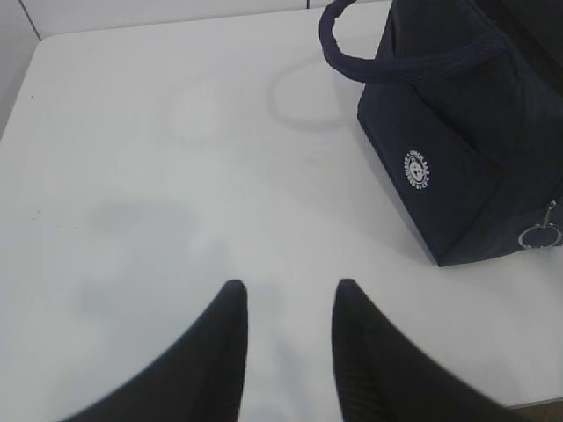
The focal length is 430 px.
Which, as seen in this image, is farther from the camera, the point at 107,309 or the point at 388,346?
the point at 107,309

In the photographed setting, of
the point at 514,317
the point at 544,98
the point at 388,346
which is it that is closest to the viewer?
the point at 388,346

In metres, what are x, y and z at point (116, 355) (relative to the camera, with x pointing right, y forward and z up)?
(-0.142, 0.376, -0.137)

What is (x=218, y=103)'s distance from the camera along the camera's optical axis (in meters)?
0.554

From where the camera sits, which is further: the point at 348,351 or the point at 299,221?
the point at 299,221

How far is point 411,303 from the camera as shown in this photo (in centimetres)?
38.2

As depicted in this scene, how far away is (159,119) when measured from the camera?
0.546 metres

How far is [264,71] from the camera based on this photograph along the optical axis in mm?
583

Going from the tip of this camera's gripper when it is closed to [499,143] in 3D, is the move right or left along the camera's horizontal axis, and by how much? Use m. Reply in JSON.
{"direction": "right", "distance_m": 0.147}

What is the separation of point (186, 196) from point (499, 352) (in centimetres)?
32.8

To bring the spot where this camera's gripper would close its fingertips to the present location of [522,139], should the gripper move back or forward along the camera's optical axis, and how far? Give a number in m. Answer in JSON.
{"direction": "forward", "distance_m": 0.163}

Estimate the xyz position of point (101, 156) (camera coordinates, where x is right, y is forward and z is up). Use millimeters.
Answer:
(-214, 517, 48)

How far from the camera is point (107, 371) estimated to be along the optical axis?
0.369 metres

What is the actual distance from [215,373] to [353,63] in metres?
0.294

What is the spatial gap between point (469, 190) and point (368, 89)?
0.187m

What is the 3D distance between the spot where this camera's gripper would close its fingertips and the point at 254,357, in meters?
0.267

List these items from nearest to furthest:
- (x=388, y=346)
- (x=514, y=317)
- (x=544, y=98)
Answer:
(x=388, y=346), (x=544, y=98), (x=514, y=317)

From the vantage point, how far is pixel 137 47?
63.8cm

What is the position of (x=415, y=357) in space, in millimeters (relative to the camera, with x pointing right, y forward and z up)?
(25, 80, -30)

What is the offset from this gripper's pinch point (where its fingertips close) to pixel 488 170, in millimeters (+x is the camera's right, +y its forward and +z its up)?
(147, 194, 51)

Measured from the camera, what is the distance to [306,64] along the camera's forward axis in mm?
583

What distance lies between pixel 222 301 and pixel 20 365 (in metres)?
0.366

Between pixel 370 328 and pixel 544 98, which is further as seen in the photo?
pixel 544 98

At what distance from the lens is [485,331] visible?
364mm

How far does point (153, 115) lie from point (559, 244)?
1.521 feet

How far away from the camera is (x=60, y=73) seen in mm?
617

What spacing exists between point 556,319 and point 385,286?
140 millimetres
